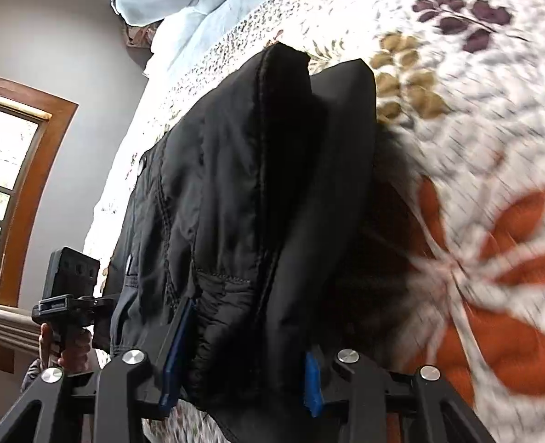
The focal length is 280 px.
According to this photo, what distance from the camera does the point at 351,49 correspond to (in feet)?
0.707

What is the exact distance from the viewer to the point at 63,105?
1.300 metres

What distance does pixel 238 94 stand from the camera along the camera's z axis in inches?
4.38

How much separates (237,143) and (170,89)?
0.792 m

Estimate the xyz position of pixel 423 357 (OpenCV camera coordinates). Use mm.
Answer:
(73, 62, 107)

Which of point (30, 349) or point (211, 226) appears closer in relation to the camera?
point (211, 226)

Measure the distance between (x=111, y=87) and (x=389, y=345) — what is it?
2.061 m

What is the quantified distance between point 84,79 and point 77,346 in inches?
73.53

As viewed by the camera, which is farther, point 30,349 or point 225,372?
point 30,349

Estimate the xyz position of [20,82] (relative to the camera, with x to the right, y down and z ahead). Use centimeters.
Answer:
(-155.2, -92.2, 107.8)

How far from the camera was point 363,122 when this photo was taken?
122mm

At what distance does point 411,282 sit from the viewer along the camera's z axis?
0.411ft

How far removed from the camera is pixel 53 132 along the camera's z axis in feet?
4.123

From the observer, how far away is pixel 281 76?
11.1cm

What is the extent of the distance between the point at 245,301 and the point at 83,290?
34.5 cm

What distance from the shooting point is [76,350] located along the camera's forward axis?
0.918 feet

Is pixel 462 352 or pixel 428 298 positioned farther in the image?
pixel 428 298

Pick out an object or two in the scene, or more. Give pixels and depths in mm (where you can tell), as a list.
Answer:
- bedspread [492,147]
- pants [240,212]: 106 mm
